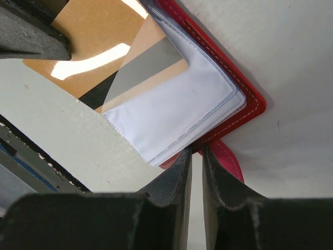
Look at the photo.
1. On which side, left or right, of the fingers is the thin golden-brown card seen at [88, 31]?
left
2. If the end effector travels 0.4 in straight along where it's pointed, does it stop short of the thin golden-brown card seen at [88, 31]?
yep
